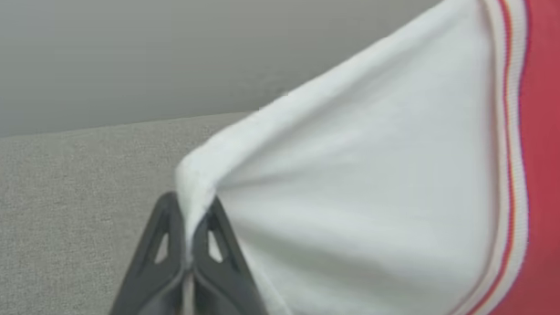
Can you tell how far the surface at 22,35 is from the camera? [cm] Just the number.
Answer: 54.8
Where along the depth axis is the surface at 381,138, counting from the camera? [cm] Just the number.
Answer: 14.1
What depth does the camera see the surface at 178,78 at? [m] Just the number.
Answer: 0.685
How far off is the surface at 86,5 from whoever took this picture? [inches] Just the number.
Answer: 21.7
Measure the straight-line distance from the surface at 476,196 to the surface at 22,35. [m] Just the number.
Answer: 0.589
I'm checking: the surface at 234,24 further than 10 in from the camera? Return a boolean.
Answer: True
